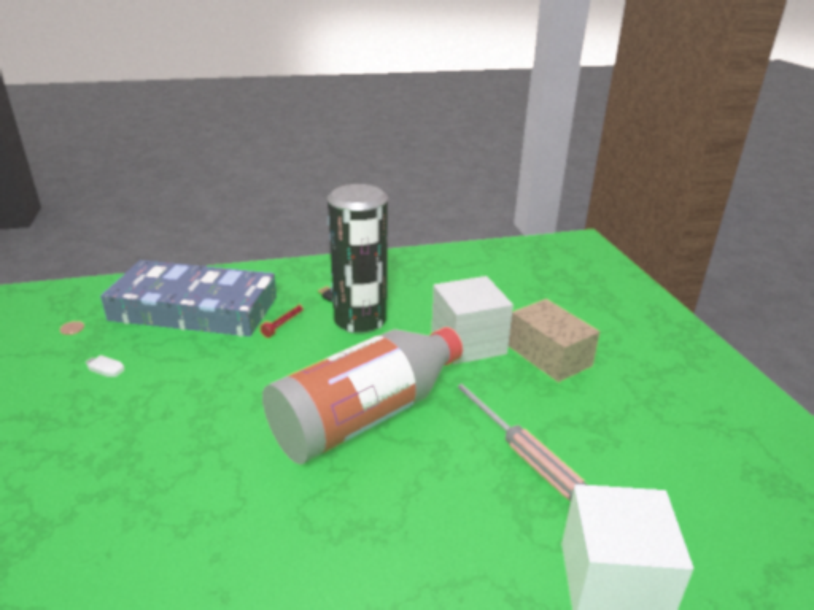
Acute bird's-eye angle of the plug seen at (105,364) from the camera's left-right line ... 24 deg
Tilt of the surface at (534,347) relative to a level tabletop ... 90 deg
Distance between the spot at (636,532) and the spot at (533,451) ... 11.3 centimetres
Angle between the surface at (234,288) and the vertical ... 90 deg
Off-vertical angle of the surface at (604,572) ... 0 deg
